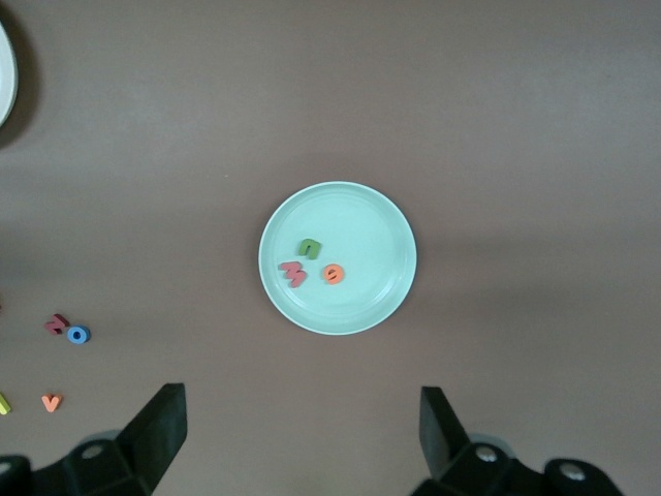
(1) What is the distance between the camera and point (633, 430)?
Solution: 58.1 centimeters
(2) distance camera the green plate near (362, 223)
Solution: 51.3 centimeters
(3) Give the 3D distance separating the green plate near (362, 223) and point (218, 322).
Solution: 23.7 centimeters
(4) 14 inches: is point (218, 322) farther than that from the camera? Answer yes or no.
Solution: yes
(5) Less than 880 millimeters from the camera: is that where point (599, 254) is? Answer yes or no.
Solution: yes
